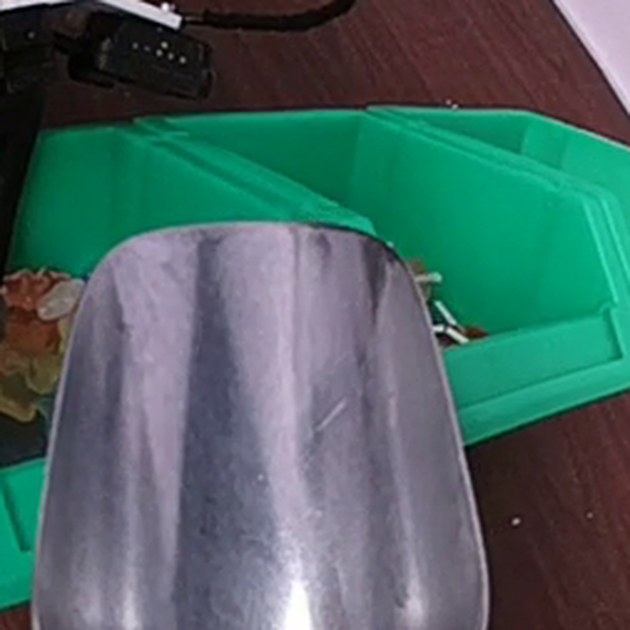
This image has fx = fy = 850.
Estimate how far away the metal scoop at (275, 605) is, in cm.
10.5
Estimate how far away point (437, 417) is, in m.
0.111
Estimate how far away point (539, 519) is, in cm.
42.2
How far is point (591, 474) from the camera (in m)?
0.445
